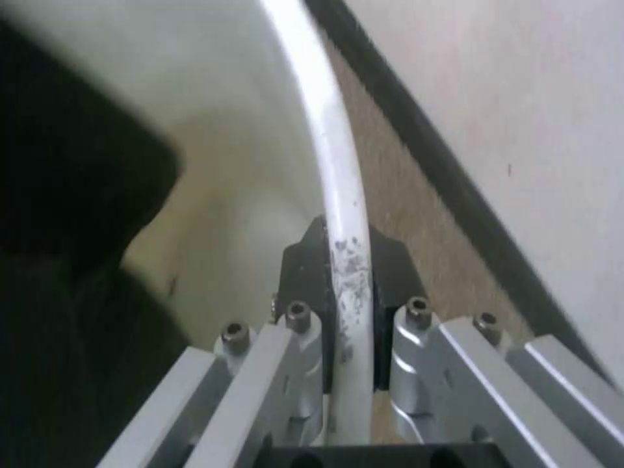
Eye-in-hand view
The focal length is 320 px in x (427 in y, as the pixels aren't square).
Query: From where this photo was taken, how far away is the surface at x=397, y=227? A rough figure will do. Use a full sentence.
Result: The z-distance from the camera to the surface at x=397, y=227 is 37 cm.
Query: Find the depth of the surface at x=332, y=35. A rough figure will do. Use a full sentence.
Result: The surface at x=332, y=35 lies at roughly 36 cm from the camera.
Query: What distance is the surface at x=459, y=232 from the camera at? A rough figure will do. Tell me briefly.
Result: The depth at the surface at x=459, y=232 is 35 cm.
